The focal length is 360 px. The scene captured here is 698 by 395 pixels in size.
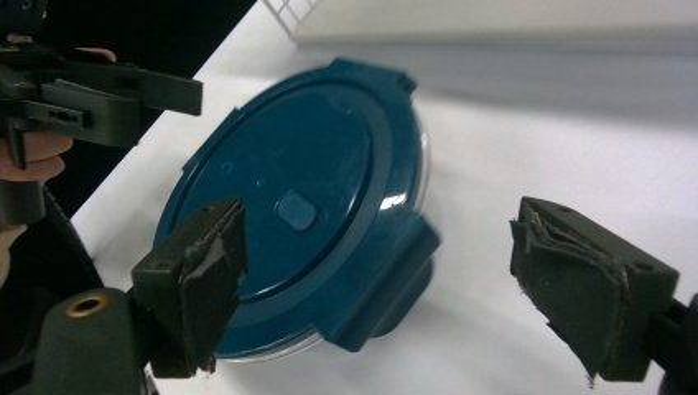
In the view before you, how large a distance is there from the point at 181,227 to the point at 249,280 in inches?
2.56

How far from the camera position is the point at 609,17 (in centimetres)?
18.0

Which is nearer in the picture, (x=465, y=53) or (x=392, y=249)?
(x=392, y=249)

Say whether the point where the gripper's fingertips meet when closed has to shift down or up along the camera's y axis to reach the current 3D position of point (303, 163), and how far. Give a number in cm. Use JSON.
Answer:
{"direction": "up", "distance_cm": 2.1}

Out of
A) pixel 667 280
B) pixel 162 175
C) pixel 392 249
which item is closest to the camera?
pixel 667 280

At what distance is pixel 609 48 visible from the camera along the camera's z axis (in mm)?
185

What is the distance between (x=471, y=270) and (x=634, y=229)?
6.6cm

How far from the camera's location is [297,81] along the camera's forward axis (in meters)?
0.193

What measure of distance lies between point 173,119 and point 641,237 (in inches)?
17.55

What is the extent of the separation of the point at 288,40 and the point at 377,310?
0.345m

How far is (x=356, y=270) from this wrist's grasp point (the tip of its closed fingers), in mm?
20

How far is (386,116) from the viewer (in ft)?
0.482

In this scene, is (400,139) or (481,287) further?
(481,287)

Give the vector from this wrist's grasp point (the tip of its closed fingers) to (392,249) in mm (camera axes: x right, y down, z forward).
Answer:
(5, 10, 3)

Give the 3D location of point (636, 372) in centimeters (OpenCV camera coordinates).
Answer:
(5.2, 3.2, 6.5)

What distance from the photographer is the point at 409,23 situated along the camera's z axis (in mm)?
264

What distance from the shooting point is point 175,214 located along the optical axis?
0.189 m

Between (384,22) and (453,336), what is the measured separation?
23.7cm

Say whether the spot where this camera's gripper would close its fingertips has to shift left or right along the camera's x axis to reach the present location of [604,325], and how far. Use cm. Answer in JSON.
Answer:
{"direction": "right", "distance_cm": 3.8}

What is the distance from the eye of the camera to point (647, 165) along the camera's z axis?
0.152 m

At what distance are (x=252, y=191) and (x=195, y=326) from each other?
103 mm

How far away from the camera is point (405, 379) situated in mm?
157

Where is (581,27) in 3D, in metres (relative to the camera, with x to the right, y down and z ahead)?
(0.122, -0.089, 0.186)

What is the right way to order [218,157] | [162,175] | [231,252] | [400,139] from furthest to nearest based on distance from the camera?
[162,175], [218,157], [400,139], [231,252]

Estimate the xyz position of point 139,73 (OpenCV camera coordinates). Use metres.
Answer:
(-0.137, -0.081, 0.232)

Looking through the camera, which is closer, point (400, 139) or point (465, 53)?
point (400, 139)

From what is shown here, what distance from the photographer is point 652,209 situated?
143 millimetres
